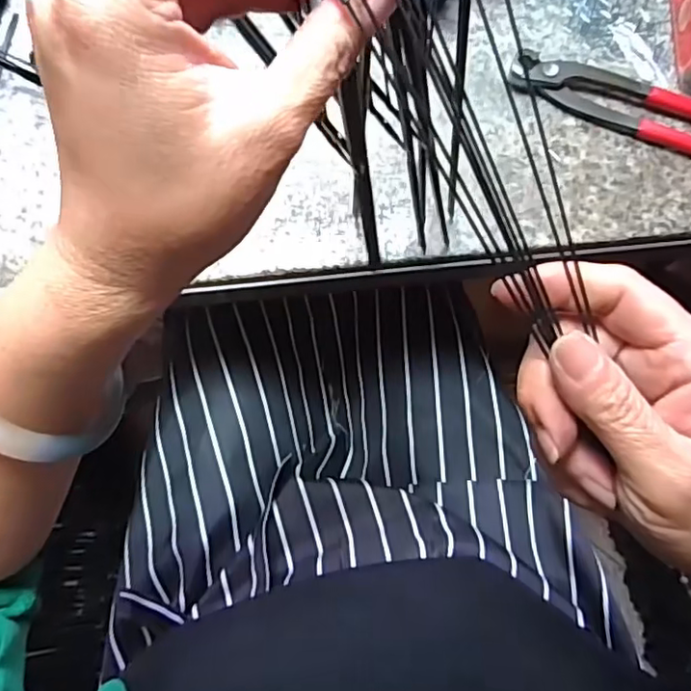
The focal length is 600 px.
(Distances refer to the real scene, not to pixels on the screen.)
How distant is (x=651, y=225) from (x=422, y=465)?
9.92 inches

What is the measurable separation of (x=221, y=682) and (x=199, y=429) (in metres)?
0.228

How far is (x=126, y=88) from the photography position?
0.137m

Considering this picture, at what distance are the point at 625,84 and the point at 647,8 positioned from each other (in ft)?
0.253

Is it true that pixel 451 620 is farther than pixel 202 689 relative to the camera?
Yes

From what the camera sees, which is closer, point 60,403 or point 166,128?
point 166,128

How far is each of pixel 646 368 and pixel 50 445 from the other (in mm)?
205

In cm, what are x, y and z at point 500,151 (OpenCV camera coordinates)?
(10.6, -13.4, 39.4)

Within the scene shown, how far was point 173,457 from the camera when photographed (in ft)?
1.655

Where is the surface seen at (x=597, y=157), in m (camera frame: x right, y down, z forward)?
(0.170, -0.129, 0.388)

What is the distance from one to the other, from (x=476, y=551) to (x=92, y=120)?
15.14 inches

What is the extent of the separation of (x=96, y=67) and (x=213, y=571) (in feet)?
1.332

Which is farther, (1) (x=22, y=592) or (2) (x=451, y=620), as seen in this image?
(2) (x=451, y=620)

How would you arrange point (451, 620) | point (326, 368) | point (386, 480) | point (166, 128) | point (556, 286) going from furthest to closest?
point (326, 368) → point (386, 480) → point (451, 620) → point (556, 286) → point (166, 128)

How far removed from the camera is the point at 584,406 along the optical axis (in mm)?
191

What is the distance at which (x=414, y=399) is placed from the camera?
20.20 inches

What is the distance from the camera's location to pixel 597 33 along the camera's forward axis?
40.3cm

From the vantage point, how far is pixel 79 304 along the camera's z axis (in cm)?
17.8

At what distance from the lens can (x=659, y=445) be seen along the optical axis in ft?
0.602

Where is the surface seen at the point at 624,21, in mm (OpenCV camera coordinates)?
(202, -235, 403)

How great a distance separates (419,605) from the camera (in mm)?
366

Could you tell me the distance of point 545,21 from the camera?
0.406 m

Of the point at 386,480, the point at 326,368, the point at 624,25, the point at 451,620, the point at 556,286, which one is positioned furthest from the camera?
the point at 326,368
